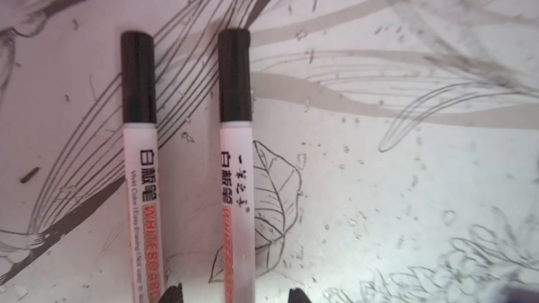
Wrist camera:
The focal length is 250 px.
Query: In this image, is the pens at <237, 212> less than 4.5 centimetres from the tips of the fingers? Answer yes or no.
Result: yes
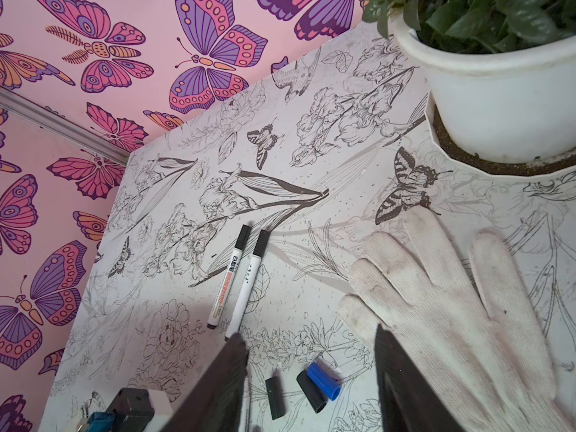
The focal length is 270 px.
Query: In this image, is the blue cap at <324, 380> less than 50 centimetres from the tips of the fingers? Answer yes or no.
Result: yes
